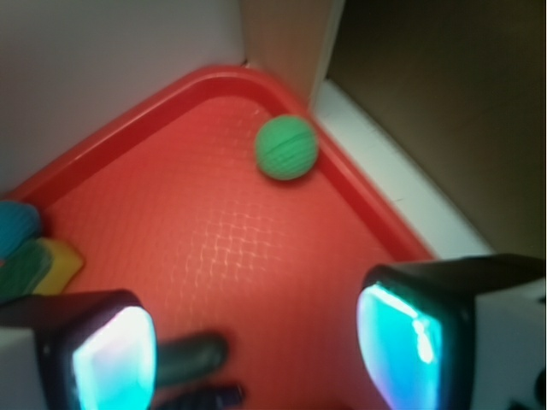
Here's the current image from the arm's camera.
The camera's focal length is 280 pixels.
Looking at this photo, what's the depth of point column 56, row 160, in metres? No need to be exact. The camera is 0.20 metres from point column 56, row 160.
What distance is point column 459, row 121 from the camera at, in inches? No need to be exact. The depth is 6 inches.
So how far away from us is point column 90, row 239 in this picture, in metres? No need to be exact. Roughly 0.19 metres.
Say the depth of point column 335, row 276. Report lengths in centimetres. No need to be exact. Point column 335, row 276 sits about 18 centimetres away.
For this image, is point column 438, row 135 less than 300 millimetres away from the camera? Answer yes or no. Yes.
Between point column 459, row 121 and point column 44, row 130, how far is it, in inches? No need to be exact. ~10 inches
